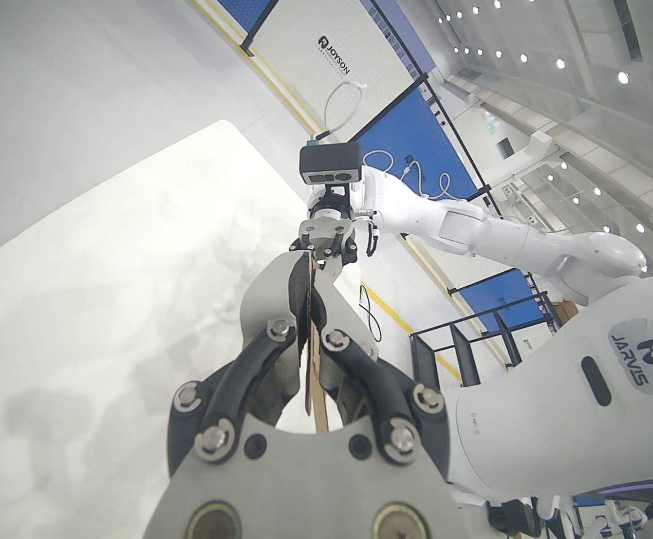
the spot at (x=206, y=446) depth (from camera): 5.2 centimeters
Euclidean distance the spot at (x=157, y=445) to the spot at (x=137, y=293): 17.9 centimeters
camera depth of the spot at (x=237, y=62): 213.8 centimeters
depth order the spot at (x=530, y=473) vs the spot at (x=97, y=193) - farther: The spot at (x=530, y=473)
